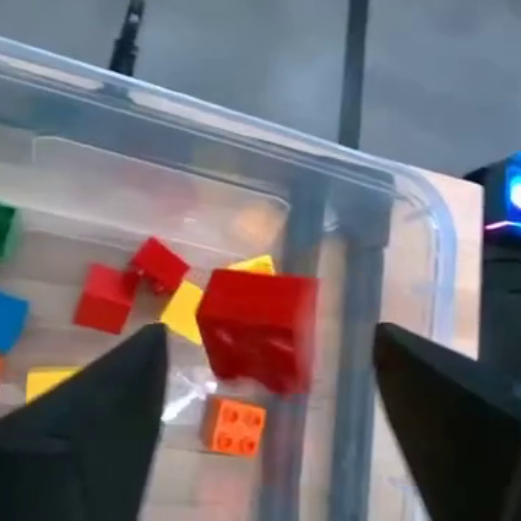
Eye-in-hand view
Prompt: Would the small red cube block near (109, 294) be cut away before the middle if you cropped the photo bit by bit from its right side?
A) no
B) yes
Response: A

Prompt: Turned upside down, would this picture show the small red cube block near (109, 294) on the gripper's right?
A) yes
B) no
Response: A

